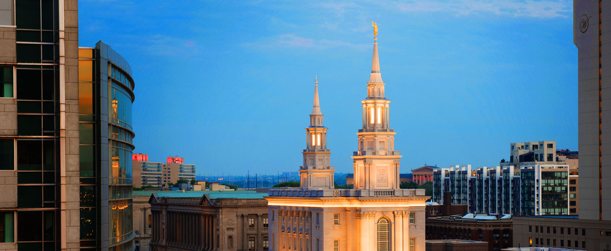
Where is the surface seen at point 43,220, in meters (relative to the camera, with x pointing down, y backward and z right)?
(4.91, -40.07, -13.47)

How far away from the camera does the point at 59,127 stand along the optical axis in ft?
132

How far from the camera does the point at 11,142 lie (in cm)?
3969

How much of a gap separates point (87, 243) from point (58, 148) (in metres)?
7.06

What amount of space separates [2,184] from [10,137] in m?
2.40

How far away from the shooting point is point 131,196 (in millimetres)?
56146

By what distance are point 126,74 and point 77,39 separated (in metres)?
12.1

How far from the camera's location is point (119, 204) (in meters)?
50.1

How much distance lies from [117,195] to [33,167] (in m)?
9.90

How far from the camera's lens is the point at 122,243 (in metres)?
50.9

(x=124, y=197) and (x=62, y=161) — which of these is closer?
(x=62, y=161)

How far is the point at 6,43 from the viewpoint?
39761 millimetres

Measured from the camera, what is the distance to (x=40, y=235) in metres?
40.0

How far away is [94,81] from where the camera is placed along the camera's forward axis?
45.2 m

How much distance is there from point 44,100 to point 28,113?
113cm

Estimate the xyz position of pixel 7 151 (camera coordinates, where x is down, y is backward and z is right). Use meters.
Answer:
(1.31, -39.60, -15.16)

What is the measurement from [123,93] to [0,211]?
51.3 ft

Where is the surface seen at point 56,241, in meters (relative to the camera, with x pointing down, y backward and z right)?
(6.03, -40.33, -12.89)

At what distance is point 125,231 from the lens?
52.9m

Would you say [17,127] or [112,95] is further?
[112,95]
